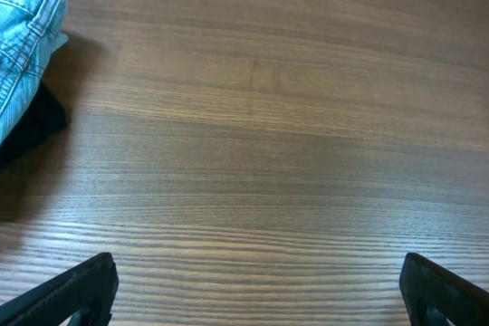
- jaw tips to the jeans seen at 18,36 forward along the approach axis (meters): 0.21
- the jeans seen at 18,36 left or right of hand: left
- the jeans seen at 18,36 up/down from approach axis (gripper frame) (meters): 0.06 up
